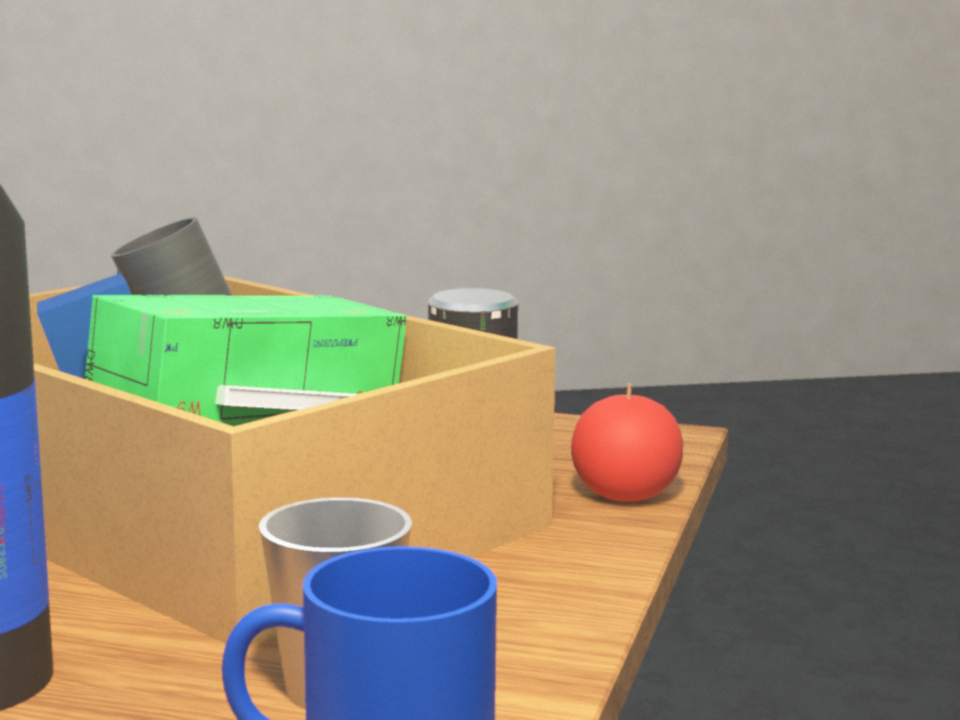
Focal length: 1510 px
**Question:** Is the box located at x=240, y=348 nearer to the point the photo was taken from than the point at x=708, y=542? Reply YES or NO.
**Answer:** YES.

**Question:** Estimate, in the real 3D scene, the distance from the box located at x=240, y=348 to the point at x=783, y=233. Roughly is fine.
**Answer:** 296 cm.

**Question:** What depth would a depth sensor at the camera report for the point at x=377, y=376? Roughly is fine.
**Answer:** 101 cm.

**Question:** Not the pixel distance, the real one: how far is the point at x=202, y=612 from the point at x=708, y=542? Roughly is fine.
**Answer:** 198 cm.

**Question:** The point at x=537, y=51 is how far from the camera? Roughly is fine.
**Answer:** 349 cm.

